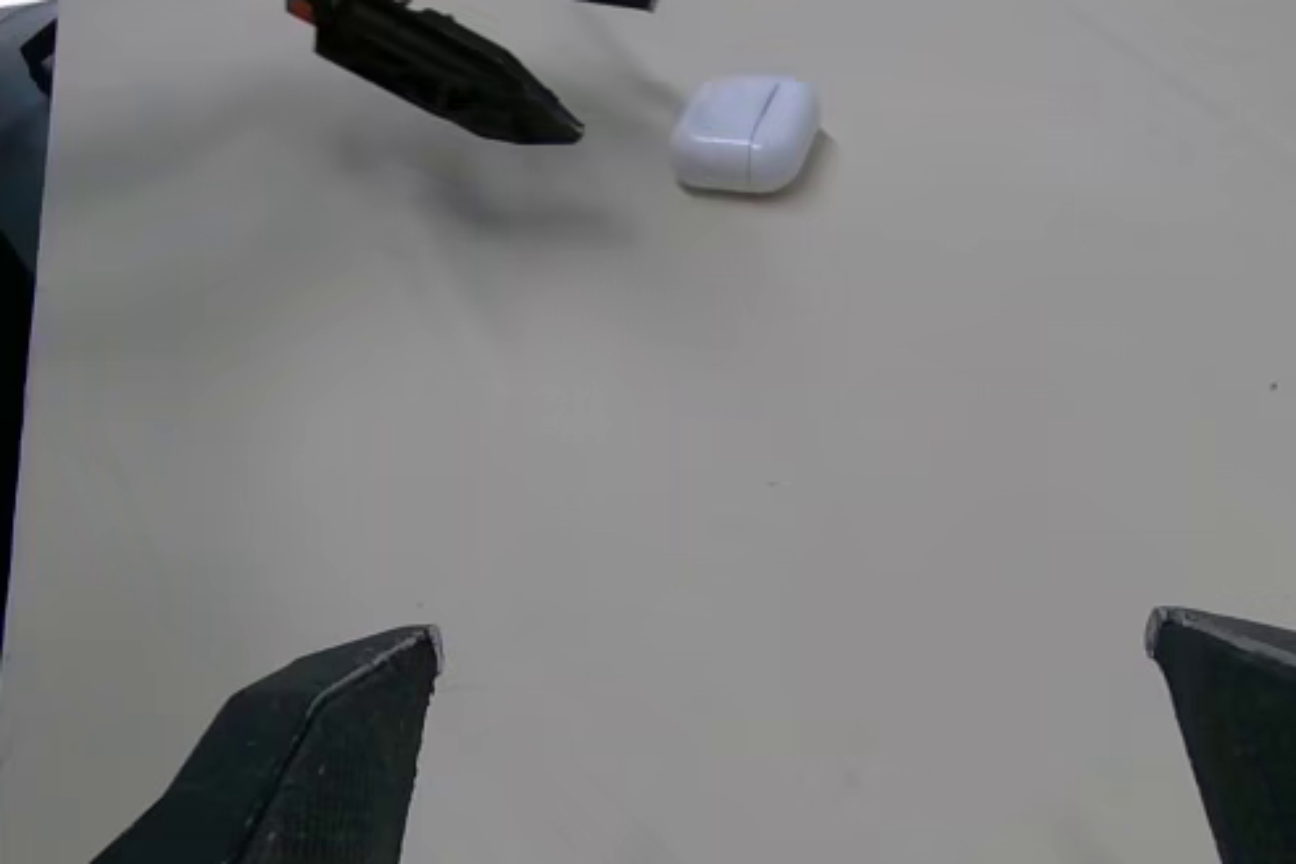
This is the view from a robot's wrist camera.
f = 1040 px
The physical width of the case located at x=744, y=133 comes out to 46 mm.
